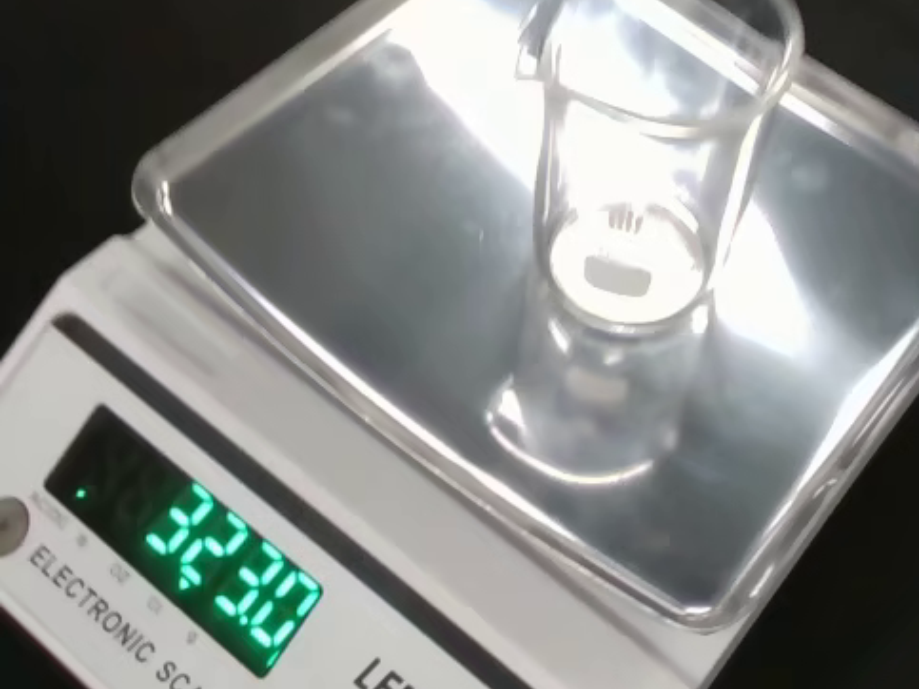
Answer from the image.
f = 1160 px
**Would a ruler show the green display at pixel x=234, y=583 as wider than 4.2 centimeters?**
no

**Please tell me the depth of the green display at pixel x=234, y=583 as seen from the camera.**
approximately 27.7 centimeters

